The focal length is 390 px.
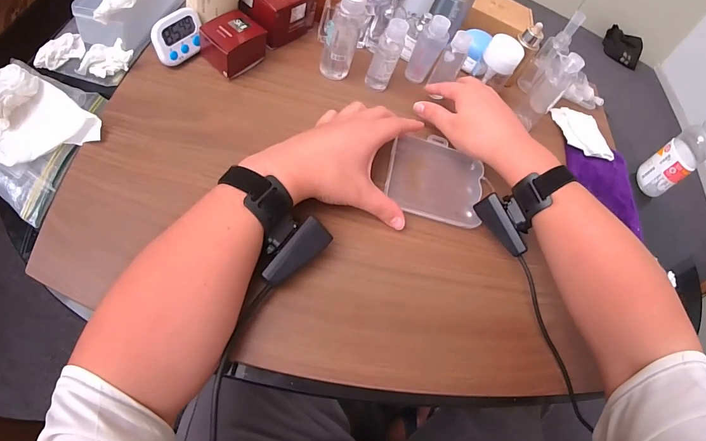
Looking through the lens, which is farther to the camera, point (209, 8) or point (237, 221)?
point (209, 8)

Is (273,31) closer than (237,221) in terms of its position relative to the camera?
No

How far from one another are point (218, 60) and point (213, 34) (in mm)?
43

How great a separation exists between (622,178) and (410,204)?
38.3 cm

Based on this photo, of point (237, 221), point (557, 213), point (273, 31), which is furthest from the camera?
point (273, 31)

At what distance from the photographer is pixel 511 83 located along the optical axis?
553 mm

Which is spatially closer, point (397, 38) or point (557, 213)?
point (557, 213)

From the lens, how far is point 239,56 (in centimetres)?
41.4

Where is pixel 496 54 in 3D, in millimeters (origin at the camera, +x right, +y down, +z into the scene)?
(178, -209, 439)

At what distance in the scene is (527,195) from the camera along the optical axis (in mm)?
333

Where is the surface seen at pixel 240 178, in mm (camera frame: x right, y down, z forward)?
(-93, -32, 311)

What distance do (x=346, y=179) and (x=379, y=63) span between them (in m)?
0.179

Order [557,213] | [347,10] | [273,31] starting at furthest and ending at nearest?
1. [273,31]
2. [347,10]
3. [557,213]

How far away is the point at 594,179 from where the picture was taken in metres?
0.498

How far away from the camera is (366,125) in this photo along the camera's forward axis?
14.27 inches

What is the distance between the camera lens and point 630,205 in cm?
49.2

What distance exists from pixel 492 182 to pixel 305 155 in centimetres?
22.3

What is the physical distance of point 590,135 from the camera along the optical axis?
0.522 metres

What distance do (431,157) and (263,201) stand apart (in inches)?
8.69

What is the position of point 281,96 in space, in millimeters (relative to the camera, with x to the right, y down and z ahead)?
(-88, -144, 445)

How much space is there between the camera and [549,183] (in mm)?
326

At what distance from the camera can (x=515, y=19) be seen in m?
0.588

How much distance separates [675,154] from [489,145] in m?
0.400
